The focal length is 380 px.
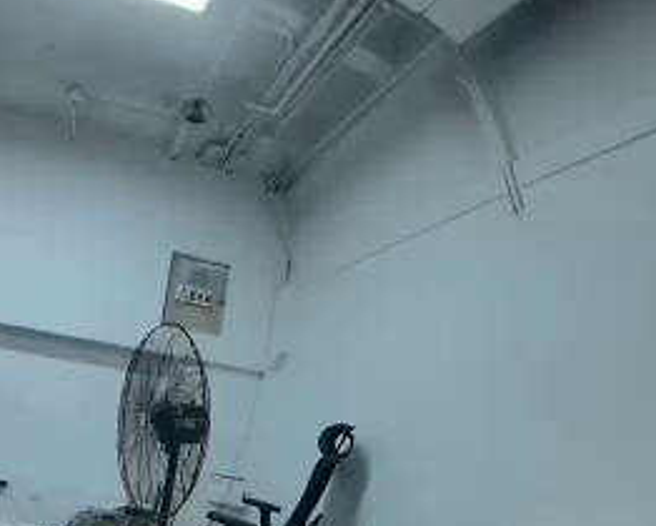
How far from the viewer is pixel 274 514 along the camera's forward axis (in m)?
2.007

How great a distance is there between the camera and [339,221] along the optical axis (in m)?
2.609

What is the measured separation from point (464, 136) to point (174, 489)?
6.668 feet

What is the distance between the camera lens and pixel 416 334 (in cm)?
184.9

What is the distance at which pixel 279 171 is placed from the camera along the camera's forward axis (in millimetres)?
3082

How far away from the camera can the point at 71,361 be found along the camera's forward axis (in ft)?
6.218

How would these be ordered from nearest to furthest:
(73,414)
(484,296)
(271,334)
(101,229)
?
(484,296) → (73,414) → (101,229) → (271,334)

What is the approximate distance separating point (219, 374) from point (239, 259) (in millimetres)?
853

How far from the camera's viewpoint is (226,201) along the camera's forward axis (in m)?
2.864

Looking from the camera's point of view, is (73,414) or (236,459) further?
(236,459)

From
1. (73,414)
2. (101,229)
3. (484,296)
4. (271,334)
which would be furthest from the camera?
(271,334)

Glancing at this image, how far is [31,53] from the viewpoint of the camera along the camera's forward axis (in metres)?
1.827

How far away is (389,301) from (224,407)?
50.36 inches

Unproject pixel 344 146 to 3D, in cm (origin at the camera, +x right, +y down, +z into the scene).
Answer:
(13.1, -78.1, 276.9)

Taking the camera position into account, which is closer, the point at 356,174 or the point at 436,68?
the point at 436,68

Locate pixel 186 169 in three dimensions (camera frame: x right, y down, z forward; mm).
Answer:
(-984, -733, 2755)

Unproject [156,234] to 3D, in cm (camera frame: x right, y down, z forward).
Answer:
(-112.2, -23.9, 245.0)

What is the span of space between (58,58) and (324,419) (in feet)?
8.879

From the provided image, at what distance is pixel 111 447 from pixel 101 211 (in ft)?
5.233

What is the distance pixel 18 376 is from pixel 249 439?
1.629 metres

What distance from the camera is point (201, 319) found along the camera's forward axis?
246.1cm

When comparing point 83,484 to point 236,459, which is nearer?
point 83,484

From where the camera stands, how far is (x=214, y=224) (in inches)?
107.85
